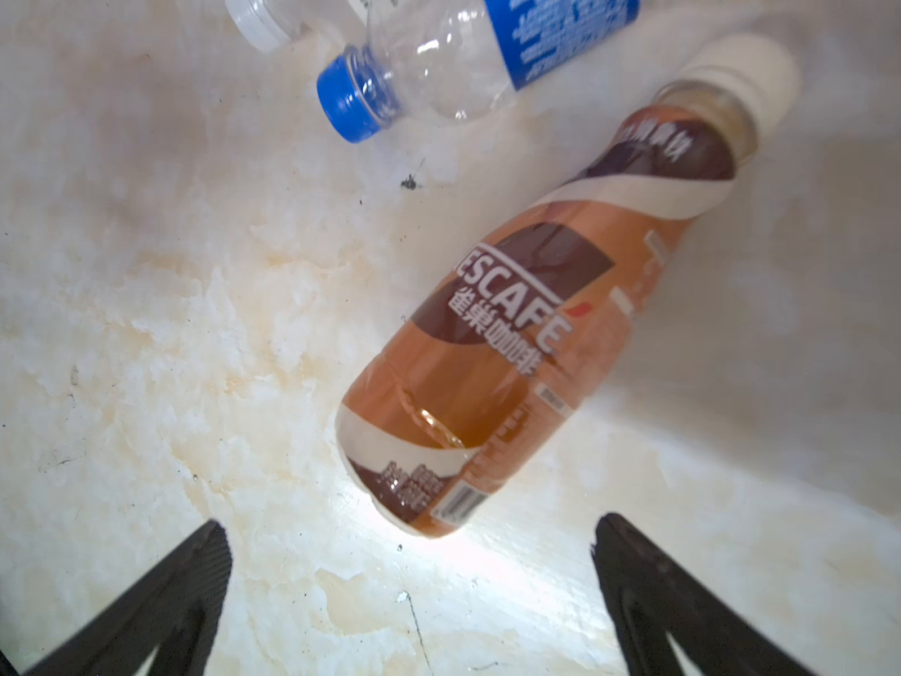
Does the hand's line of travel pass the blue label at a distance of 5 centimeters or less? Reply YES or NO.
=> NO
What left-right and up-down translation of the end effector aligns it with the blue-capped bottle, leaving depth alone in centimetres? A rough figure will do.
=> right by 1 / up by 10
How do I reposition the tool tip sideways and up or down so it's aimed at the white cap near (x=263, y=40) in centimetres? A rough figure will do.
=> left by 7 / up by 12
